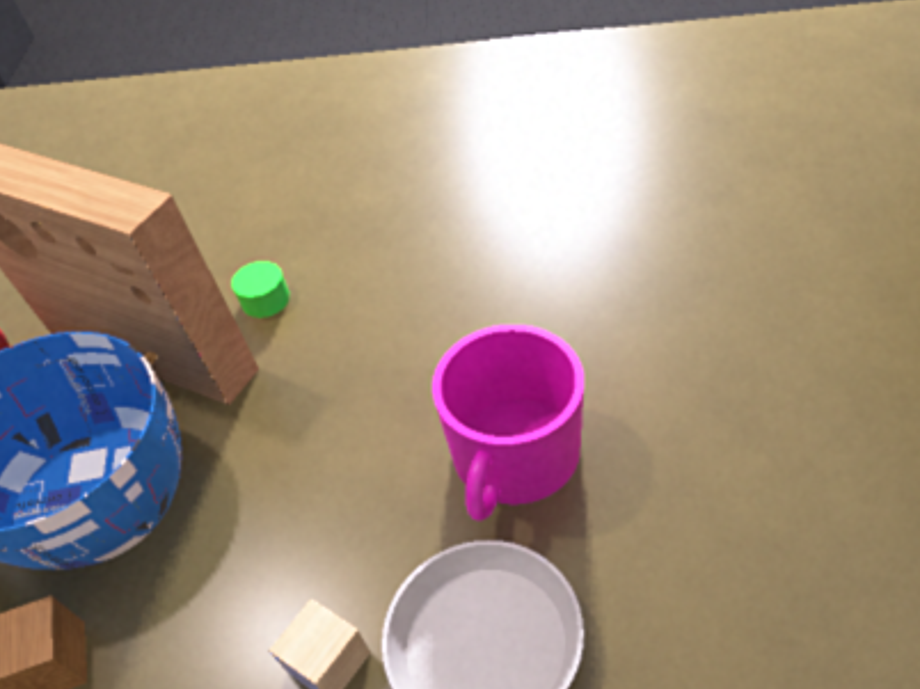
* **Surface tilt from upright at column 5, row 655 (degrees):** 90°
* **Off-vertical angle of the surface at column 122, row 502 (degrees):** 4°
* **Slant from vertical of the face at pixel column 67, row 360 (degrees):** 4°
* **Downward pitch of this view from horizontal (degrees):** 48°
